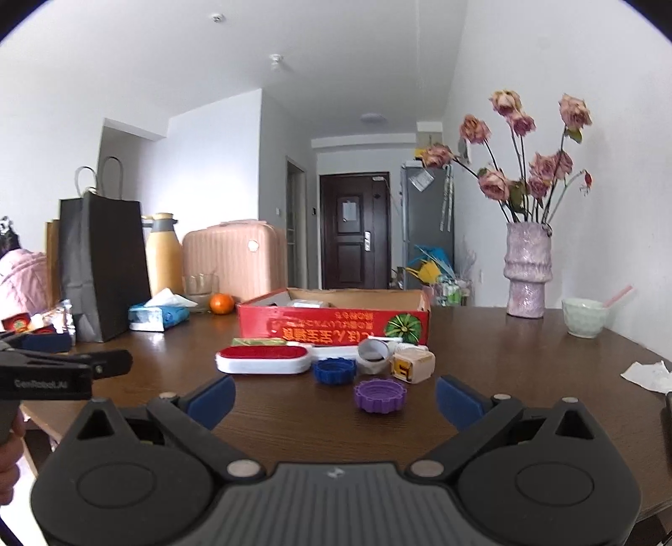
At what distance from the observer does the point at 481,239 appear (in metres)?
1.992

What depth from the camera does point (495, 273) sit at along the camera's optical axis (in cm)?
164.6

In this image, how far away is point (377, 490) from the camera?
0.050 meters

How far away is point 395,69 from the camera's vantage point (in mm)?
2369

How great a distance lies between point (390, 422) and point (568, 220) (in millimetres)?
887

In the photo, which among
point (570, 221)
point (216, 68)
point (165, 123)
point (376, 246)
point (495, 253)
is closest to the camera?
point (570, 221)

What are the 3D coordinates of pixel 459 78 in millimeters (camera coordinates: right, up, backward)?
(1022, 1896, -1978)

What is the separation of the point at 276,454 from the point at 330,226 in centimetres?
504.7

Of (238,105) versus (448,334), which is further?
(238,105)

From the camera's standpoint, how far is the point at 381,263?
5024 mm

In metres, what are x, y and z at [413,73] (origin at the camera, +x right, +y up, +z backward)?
(0.751, 2.275, -2.405)

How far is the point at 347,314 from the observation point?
490mm

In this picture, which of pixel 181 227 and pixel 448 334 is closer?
pixel 448 334

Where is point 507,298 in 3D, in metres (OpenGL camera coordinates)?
(0.865, 0.029, -1.434)

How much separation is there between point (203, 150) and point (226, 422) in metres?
3.567

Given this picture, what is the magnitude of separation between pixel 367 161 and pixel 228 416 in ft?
16.812

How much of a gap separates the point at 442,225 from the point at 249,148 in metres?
2.186

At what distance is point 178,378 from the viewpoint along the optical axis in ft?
1.254

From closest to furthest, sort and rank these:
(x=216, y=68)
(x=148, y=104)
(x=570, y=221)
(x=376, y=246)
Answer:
(x=570, y=221), (x=216, y=68), (x=148, y=104), (x=376, y=246)

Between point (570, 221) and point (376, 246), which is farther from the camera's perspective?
point (376, 246)

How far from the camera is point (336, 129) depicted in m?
4.132

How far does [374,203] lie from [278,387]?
4.861 metres

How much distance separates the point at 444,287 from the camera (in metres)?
2.170
